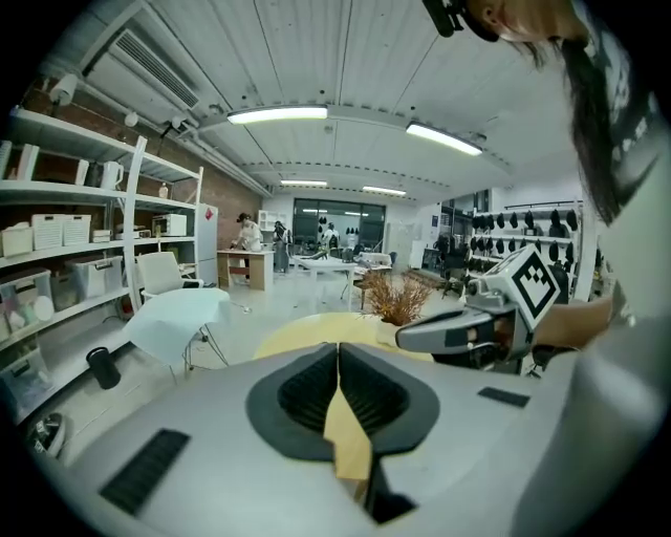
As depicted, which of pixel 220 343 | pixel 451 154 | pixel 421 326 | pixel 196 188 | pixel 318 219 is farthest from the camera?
pixel 318 219

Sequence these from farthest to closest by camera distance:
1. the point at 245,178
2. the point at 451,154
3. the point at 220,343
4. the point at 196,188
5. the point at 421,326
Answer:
the point at 245,178
the point at 451,154
the point at 196,188
the point at 220,343
the point at 421,326

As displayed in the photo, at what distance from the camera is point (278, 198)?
451.1cm

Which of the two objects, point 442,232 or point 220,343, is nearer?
point 220,343

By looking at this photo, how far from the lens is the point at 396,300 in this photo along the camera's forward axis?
0.42m

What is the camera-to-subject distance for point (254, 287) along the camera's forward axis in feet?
9.57

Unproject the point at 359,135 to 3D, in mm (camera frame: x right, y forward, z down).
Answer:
(384, 2215, -2220)

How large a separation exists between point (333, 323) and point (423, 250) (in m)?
5.50

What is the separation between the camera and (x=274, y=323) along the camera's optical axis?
1.83m

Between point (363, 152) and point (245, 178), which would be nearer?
point (363, 152)

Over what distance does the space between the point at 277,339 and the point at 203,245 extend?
7.611 feet

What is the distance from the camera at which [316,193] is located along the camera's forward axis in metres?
4.33

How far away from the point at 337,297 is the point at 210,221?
97.78 inches

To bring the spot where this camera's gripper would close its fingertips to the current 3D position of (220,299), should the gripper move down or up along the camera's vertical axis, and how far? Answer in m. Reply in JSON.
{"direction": "down", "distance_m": 0.151}

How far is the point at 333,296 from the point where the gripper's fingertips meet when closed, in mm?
2896

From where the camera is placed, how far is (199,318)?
0.61 m

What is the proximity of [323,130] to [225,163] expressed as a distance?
194.0 cm

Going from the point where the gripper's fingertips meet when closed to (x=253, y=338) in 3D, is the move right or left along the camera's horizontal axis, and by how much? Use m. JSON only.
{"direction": "left", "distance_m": 0.892}

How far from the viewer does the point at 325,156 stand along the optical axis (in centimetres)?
300.9

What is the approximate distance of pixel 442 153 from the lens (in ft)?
7.34

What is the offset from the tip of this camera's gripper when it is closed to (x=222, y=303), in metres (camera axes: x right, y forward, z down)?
(-0.702, 0.722, 0.174)

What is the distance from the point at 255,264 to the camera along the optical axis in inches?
111.51

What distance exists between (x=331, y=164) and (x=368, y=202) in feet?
5.24

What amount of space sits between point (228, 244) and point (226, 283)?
42.47 inches

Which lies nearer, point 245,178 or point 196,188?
point 196,188

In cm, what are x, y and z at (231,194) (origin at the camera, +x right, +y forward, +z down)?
(-256.8, 324.7, -176.2)

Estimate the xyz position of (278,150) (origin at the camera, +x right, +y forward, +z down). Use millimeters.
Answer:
(-1189, 2704, -2382)
